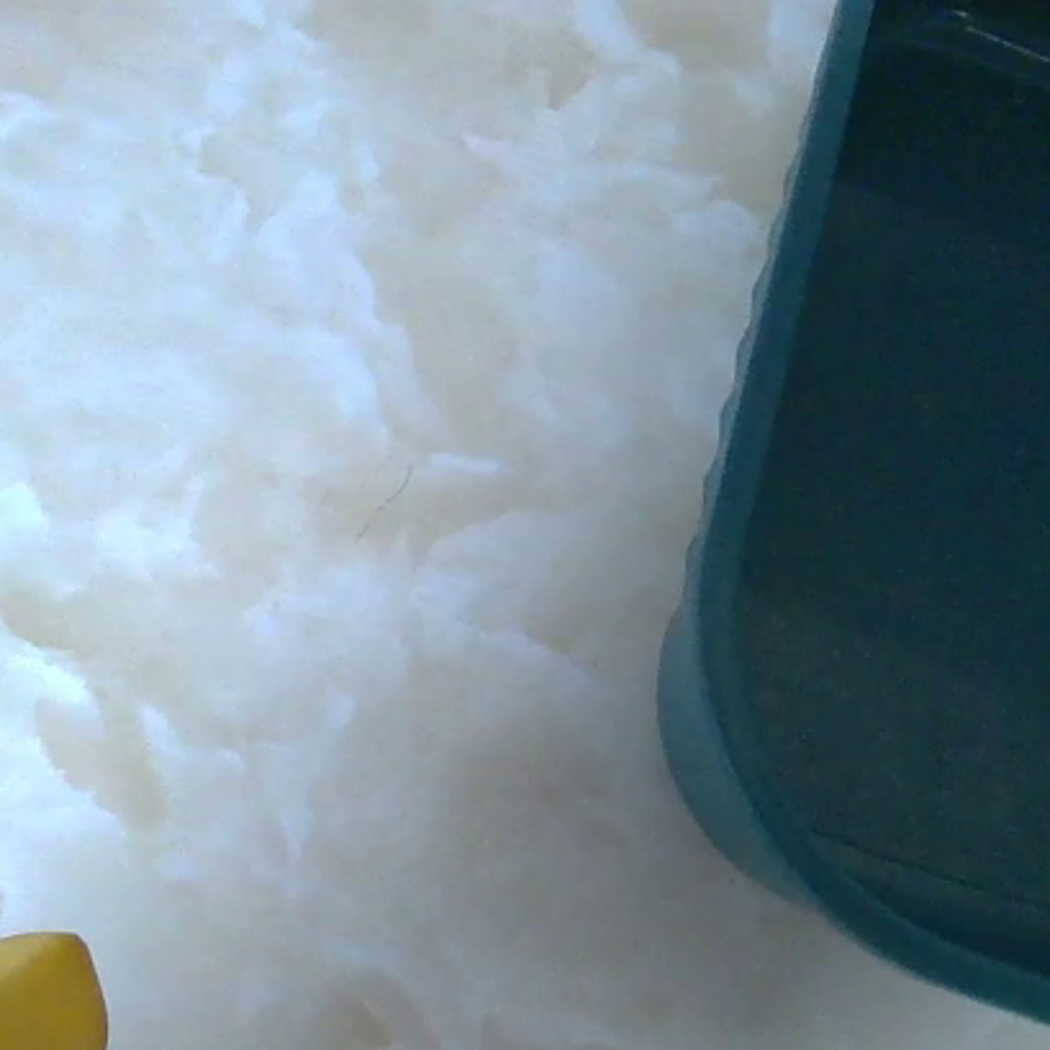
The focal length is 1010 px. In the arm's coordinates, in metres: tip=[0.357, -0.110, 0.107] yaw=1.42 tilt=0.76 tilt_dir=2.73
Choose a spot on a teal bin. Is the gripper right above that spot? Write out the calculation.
Teal bin: pixel (994, 704)
Spot straight below the gripper: (453, 953)
Offset right in the image ≈ 0.110 m
Offset up in the image ≈ 0.049 m
Image right, in the arm's axes = (cos(yaw), sin(yaw)) = (cos(1.42), sin(1.42)) = (0.150, 0.989)
Image up, in the arm's axes = (-sin(yaw), cos(yaw)) = (-0.989, 0.150)
Move = offset right × image right + offset up × image up = 0.110 × (0.150, 0.989) + 0.049 × (-0.989, 0.150) = (-0.032, 0.116) m
New position = tip + move = (0.357, -0.110) + (-0.032, 0.116) = (0.325, 0.006) m
Length of the move = √((-0.032)² + 0.116²) = 0.120 m
Lined up (within 0.02 m)? 0.120 ≥ 0.02, so no
